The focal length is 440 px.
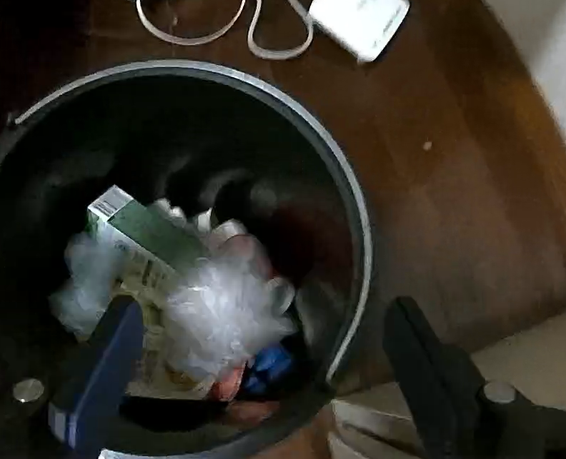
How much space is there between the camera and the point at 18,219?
261mm

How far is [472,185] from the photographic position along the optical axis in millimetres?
527

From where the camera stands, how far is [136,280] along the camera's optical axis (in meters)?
0.336

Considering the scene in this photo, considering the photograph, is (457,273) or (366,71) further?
(366,71)

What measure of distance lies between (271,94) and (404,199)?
0.305 meters

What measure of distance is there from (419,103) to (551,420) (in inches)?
21.42

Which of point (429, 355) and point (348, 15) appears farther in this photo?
point (348, 15)

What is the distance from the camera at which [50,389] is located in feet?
0.267

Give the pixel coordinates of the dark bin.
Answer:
(349, 211)

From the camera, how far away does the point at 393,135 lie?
53.9 centimetres

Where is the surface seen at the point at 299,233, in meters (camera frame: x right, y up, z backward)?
(0.014, -0.003, -0.367)

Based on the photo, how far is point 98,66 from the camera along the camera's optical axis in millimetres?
534

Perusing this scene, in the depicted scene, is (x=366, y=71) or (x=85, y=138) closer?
(x=85, y=138)

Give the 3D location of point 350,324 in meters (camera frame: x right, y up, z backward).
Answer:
(0.033, -0.047, -0.211)

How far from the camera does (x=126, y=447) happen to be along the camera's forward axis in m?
0.192

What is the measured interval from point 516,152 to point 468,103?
97 mm

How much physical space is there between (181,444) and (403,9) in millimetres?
623

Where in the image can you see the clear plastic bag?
(221,310)

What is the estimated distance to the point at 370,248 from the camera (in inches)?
8.88
